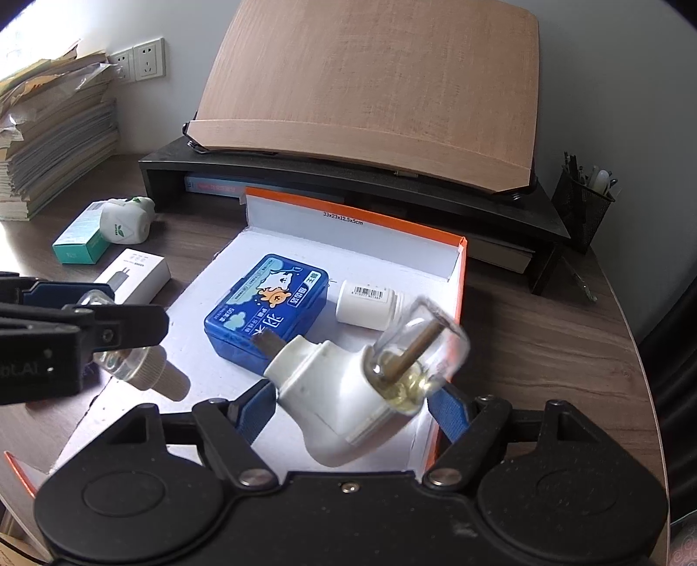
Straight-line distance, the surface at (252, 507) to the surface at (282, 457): 14.4 cm.
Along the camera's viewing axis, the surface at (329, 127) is 28.5 cm out.
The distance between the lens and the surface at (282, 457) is 17.9 cm.
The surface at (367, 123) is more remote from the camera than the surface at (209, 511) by 24.9 cm.
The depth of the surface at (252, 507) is 4.8 cm.
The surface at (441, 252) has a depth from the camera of 28.9 cm.
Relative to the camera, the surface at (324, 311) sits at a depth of 26.4 cm.
